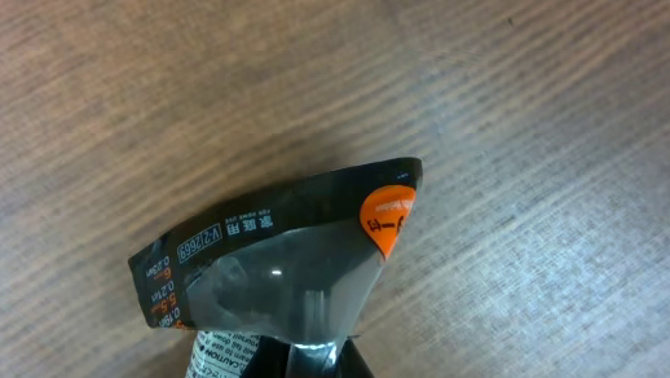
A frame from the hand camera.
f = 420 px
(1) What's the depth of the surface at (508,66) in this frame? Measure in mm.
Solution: 137 mm.
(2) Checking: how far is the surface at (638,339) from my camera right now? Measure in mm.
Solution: 155 mm.
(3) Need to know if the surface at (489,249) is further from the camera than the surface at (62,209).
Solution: Yes.
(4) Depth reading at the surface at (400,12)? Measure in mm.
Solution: 126 mm.
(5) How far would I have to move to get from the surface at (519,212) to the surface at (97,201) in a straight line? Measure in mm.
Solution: 126 mm.
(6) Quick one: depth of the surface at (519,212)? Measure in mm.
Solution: 139 mm.
